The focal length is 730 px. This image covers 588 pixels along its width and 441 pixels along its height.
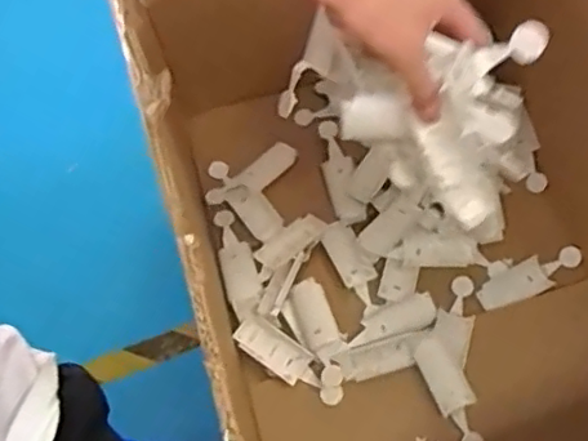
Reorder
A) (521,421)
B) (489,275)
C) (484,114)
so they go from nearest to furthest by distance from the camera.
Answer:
(484,114)
(521,421)
(489,275)

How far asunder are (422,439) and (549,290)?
0.228 metres

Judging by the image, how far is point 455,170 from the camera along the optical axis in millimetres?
569

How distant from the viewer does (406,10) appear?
0.522 m

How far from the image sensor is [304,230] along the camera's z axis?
0.885 meters

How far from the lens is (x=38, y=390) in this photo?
471 millimetres

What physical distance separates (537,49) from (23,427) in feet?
1.408

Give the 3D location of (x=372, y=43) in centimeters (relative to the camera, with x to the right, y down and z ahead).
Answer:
(5.8, -13.1, 54.1)

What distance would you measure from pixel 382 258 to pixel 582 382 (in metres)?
0.260

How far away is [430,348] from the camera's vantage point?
2.558 ft

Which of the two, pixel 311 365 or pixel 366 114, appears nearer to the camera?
pixel 366 114

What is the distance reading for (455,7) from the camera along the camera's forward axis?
1.792 feet

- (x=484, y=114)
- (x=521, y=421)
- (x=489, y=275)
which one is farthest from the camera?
(x=489, y=275)

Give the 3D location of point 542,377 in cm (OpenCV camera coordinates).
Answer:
(27.3, 17.2, 78.3)

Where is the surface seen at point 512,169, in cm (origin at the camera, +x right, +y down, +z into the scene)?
(16.7, -3.9, 54.9)

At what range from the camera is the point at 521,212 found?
87.9 cm

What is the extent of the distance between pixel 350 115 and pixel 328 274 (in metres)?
0.330

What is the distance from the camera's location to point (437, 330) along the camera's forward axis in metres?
0.806

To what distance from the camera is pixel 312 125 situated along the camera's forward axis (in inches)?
37.43

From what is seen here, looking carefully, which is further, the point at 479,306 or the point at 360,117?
the point at 479,306

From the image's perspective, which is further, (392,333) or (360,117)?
(392,333)

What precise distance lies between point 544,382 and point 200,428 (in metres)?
0.499

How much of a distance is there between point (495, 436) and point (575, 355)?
0.128 m
